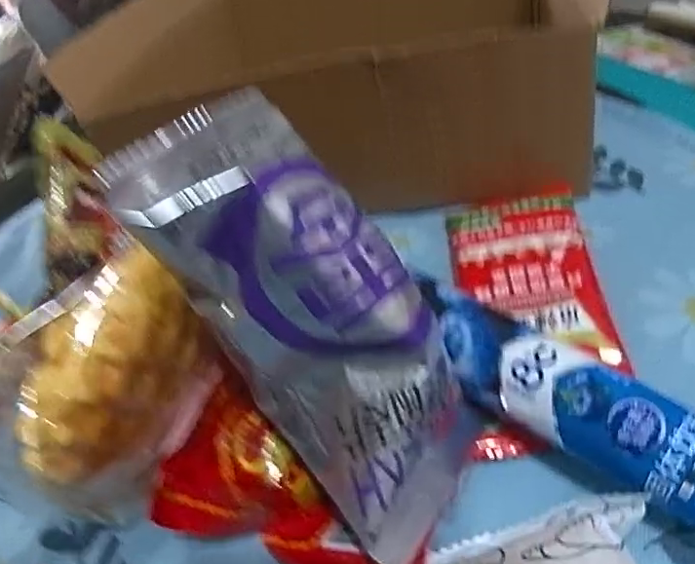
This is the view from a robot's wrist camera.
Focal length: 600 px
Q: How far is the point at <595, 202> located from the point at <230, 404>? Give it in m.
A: 0.191 meters.
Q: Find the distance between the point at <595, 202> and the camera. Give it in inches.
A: 10.5 inches.
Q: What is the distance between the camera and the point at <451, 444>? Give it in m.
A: 0.158 meters.
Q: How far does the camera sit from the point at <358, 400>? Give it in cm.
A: 14.2 centimeters.
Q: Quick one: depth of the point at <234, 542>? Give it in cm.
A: 17.3 centimeters.
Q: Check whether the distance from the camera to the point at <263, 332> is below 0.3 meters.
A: Yes.
